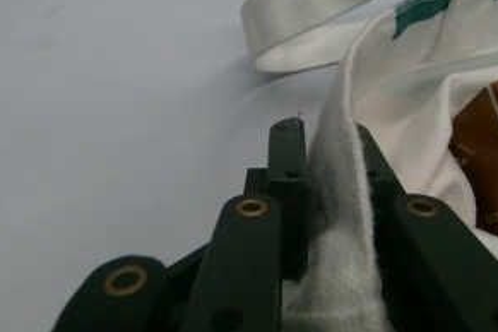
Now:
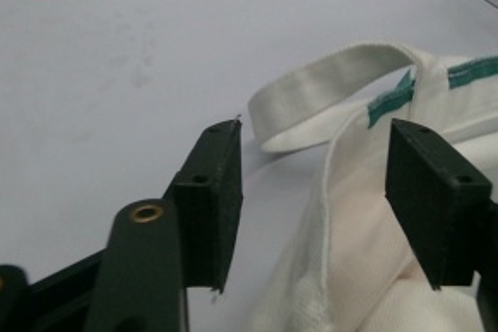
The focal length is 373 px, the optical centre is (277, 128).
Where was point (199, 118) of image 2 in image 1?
[183, 30]
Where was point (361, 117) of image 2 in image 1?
[386, 22]
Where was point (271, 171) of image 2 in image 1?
[265, 94]
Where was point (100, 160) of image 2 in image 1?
[63, 71]
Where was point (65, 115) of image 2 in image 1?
[22, 18]
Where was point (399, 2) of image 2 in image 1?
out of view
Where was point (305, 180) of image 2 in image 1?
[305, 106]
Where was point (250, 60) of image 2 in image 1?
out of view
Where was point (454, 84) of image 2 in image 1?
out of view
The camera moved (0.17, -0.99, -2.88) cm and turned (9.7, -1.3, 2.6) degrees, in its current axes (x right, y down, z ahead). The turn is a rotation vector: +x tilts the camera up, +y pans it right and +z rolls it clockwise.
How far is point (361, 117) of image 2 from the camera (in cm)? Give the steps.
Match in image 1: (386, 22)
Lens distortion: small
Without the rotation = (386, 22) rotated by (-9.7, 1.3, -2.6) degrees = (388, 82)
Disparity in y = 82 - 117 = -35 px
Pixels from centre = 82 - 128 = -46 px
Depth = (focal length × move down - pixels from centre × move ahead) / disparity = (373 × (-0.99) - (-46) × (-2.88)) / (-35) = (-369.27 - 132.48) / (-35) = -501.75 / (-35) = 14.3 cm
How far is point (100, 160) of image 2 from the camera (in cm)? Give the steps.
Match in image 1: (63, 71)
Lens distortion: small
Without the rotation = (63, 71) rotated by (-9.7, 1.3, -2.6) degrees = (75, 144)
Disparity in x = 75 - 100 = -25 px
Pixels from centre = 75 - 277 = -202 px
Depth = (focal length × move right - pixels from centre × move ahead) / disparity = (373 × 0.17 - (-202) × (-2.88)) / (-25) = (63.41 - 581.76) / (-25) = -518.35 / (-25) = 20.7 cm
